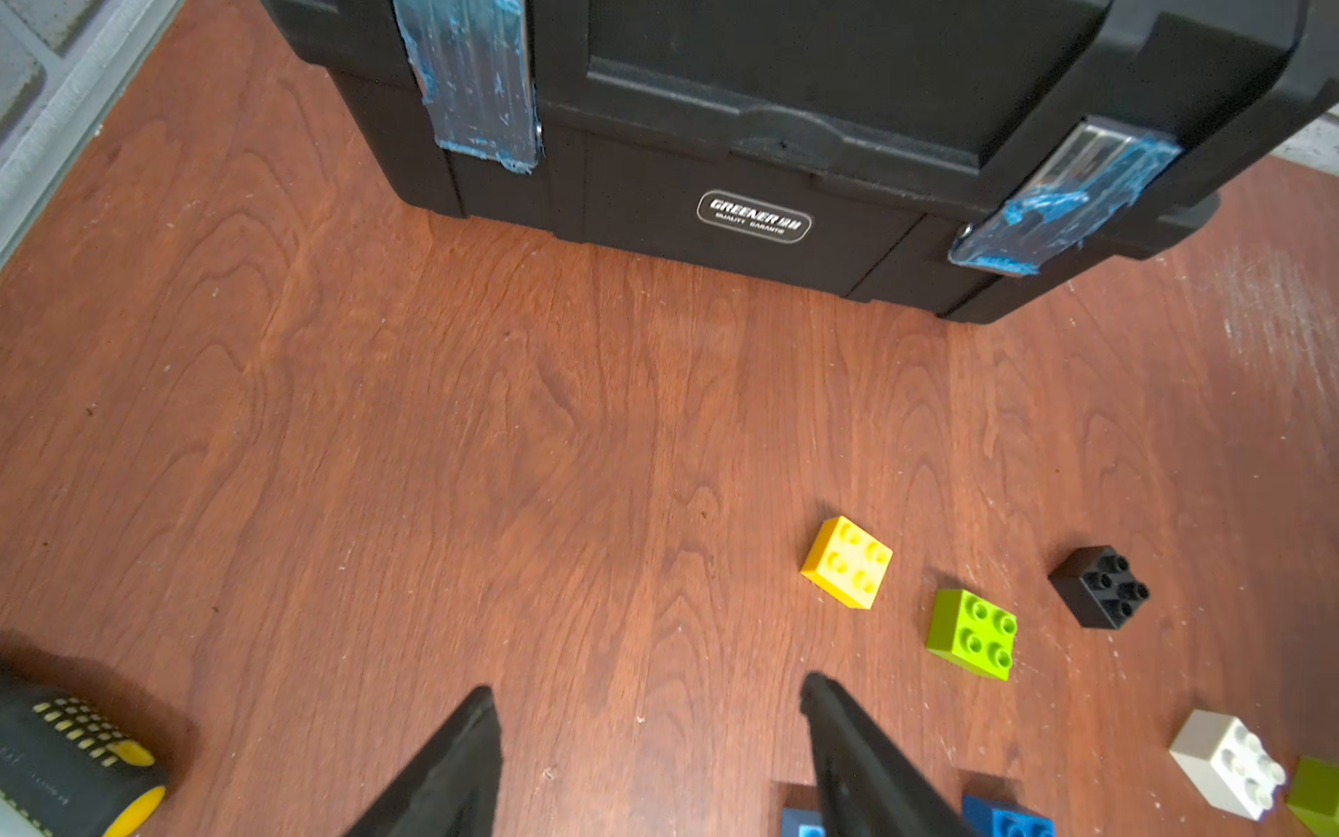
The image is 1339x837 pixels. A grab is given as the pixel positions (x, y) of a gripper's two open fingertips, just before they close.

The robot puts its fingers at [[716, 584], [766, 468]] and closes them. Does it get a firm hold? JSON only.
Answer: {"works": false, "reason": "misses"}

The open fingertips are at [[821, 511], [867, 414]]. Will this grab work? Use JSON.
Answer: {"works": false, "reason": "finger_hits_object"}

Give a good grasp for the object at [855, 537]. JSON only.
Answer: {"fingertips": [[797, 532], [883, 592]]}

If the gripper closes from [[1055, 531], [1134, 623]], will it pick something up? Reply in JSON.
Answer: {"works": true}

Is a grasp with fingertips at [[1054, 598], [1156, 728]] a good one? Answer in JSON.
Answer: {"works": false, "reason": "slips"}

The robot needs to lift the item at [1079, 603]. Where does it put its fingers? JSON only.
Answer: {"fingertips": [[1057, 536], [1121, 635]]}

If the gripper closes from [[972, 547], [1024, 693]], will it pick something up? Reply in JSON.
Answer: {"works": false, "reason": "slips"}

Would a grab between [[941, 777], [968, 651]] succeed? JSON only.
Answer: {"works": false, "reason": "finger_hits_object"}

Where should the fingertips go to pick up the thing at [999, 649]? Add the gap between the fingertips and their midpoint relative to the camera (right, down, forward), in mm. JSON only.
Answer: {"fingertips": [[950, 691], [975, 578]], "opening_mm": 58, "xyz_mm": [161, 105, 251]}

